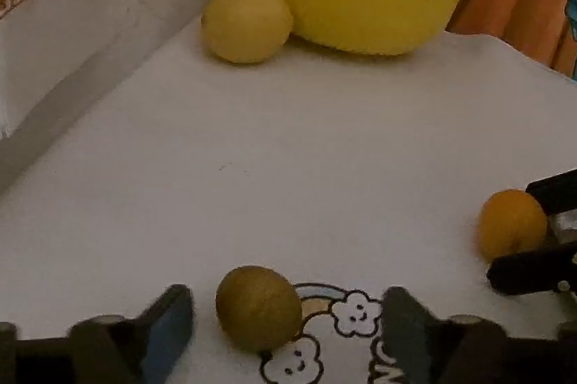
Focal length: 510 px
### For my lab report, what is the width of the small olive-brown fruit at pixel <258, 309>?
Roughly 2.7 centimetres.

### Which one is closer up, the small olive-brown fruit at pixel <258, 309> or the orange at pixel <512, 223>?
The closer one is the small olive-brown fruit.

